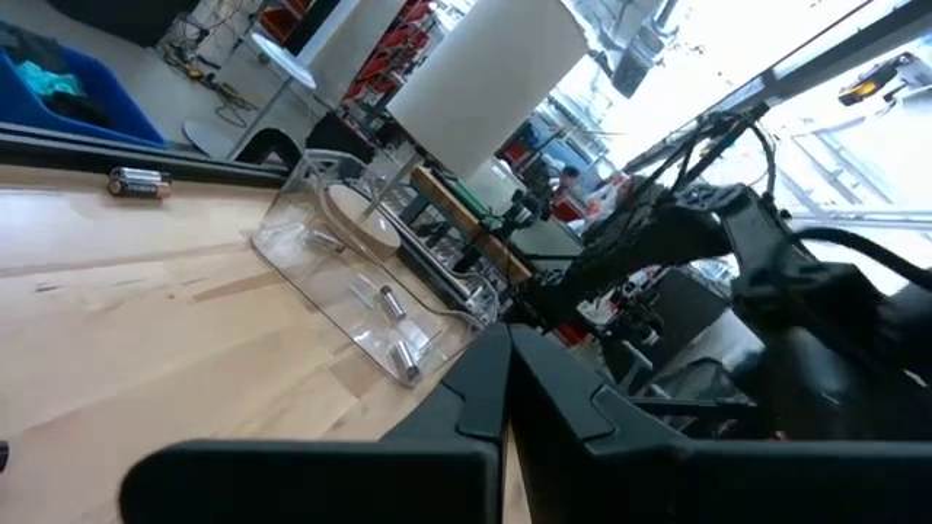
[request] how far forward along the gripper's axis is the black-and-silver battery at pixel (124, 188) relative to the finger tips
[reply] about 27.4 centimeters
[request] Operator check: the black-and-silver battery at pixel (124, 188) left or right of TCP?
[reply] left
